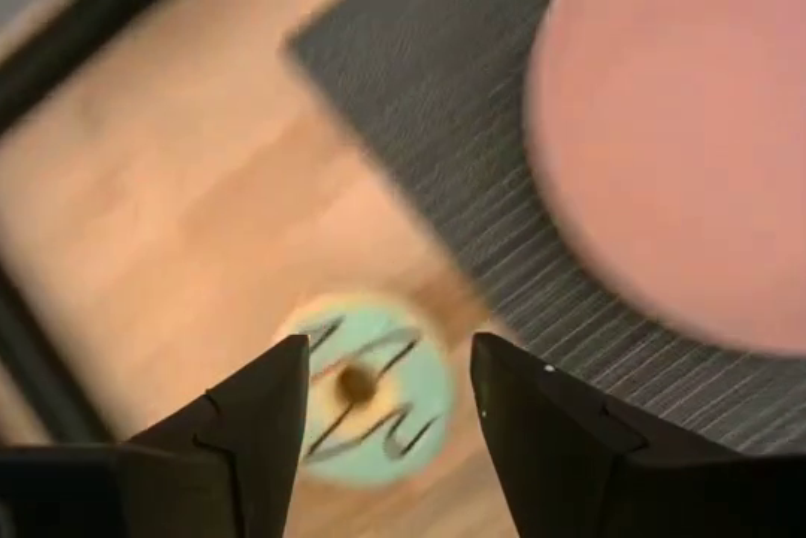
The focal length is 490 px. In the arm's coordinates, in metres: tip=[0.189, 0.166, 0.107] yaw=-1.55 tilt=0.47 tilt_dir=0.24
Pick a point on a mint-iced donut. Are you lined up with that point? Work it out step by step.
Mint-iced donut: at (361, 392)
Spot straight below the gripper: (400, 344)
Error right in the image ≈ -0.017 m
Error up in the image ≈ -0.021 m
Image right, in the arm's axes = (cos(yaw), sin(yaw)) = (cos(-1.55), sin(-1.55)) = (0.021, -1.000)
Image up, in the arm's axes = (-sin(yaw), cos(yaw)) = (1.000, 0.021)
Move = error right · image right + error up · image up = -0.017 · (0.021, -1.000) + (-0.021) · (1.000, 0.021) = (-0.021, 0.017) m
Goal = tip + move = (0.189, 0.166) + (-0.021, 0.017) = (0.168, 0.183) m
Distance to move = √((-0.021)² + 0.017²) = 0.027 m
Lined up (within 0.02 m)? 0.027 ≥ 0.02, so no
